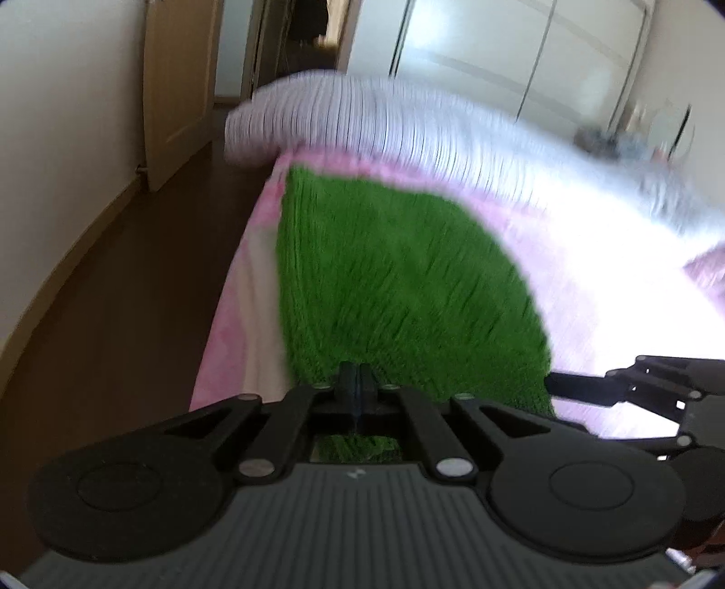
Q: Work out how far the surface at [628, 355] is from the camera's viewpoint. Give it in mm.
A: 348
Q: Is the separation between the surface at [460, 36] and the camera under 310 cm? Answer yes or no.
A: Yes
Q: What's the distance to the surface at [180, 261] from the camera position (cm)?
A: 91.4
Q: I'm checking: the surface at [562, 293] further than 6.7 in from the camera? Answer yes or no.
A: Yes
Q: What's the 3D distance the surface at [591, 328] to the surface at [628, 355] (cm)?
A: 7.5
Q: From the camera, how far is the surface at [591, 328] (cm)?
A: 37.2
